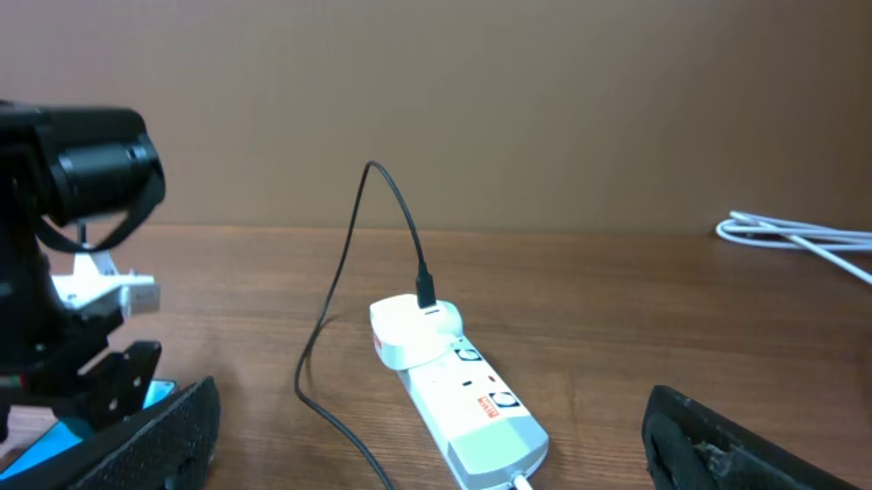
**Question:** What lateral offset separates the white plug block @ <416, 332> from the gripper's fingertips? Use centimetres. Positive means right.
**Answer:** -1.3

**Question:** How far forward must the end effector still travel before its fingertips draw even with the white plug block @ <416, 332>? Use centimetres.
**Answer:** 20.6

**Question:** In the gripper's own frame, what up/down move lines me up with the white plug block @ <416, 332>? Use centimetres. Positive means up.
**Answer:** -13.0

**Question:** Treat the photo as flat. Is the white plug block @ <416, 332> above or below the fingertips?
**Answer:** above

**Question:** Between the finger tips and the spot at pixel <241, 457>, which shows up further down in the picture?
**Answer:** the spot at pixel <241, 457>

